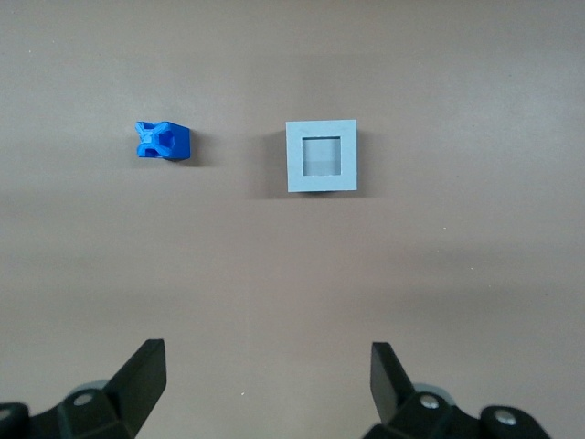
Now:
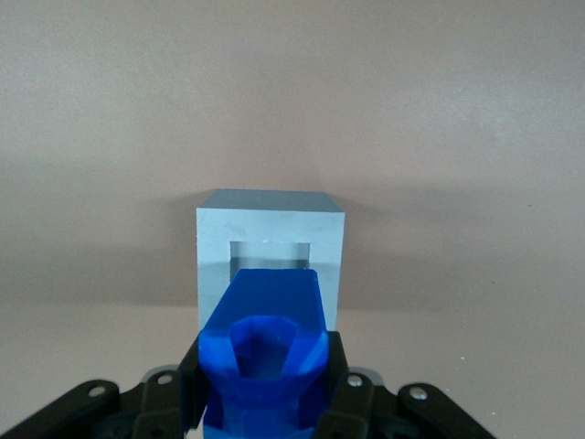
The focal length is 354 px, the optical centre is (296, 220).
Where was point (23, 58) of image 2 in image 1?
[194, 71]
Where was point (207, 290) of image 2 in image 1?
[291, 163]
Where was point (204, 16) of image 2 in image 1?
[280, 40]
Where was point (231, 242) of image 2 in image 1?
[303, 138]
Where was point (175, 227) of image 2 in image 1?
[268, 152]
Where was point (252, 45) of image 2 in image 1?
[305, 52]
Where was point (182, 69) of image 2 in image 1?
[270, 67]
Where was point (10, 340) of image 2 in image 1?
[181, 223]
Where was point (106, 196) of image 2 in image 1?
[232, 137]
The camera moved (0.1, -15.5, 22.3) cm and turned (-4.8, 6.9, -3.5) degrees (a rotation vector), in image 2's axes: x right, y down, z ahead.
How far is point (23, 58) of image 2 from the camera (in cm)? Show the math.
Same point in image 1: (194, 71)
Lens distortion: small
With the camera's turn undone = (194, 71) rotated by (4.8, -6.9, 3.5) degrees = (152, 19)
Shift in x = 152 - 23 = 129 px
Pixels from centre = 152 - 296 = -144 px
Depth = (focal length * move right - pixels from centre * move ahead) / shift = (354 * 0.1 - (-144) * 22.3) / 129 = (35.4 - (-3211.2)) / 129 = 3246.6 / 129 = 25.2 cm
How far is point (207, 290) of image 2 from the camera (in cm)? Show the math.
Same point in image 1: (291, 163)
Lens distortion: small
With the camera's turn undone = (291, 163) rotated by (4.8, -6.9, 3.5) degrees = (252, 130)
Shift in y = 130 - 290 = -160 px
Pixels from centre = 130 - 220 = -90 px
Depth = (focal length * move down - pixels from centre * move ahead) / shift = (354 * (-15.5) - (-90) * 22.3) / (-160) = (-5487 - (-2007)) / (-160) = -3480 / (-160) = 21.8 cm
